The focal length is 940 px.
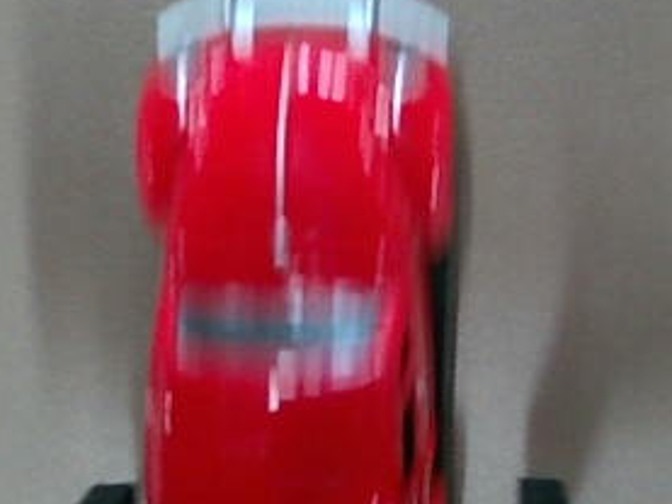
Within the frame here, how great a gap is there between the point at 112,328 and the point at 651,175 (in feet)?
0.30

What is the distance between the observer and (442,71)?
141 millimetres

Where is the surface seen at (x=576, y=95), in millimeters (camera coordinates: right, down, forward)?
(37, -24, 141)

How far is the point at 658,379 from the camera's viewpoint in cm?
15.1

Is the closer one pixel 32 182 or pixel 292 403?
pixel 292 403

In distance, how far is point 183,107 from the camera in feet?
0.45

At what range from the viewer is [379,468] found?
0.14 meters

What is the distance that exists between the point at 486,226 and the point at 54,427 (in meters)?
0.08

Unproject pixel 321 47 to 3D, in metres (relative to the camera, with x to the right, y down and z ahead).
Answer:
(-0.002, -0.030, 0.134)

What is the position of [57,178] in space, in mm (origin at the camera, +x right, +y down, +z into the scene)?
(-45, -12, 153)

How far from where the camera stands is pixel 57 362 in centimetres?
16.1

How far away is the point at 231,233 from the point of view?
0.433 feet

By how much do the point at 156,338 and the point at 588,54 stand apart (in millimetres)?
77

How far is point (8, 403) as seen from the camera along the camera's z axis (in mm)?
164

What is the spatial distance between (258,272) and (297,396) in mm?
18

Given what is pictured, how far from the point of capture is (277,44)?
0.13 m

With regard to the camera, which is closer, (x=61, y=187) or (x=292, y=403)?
(x=292, y=403)

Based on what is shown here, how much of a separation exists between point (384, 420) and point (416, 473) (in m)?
0.01

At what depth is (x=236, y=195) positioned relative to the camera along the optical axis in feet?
0.43

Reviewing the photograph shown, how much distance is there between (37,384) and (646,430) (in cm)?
10.1
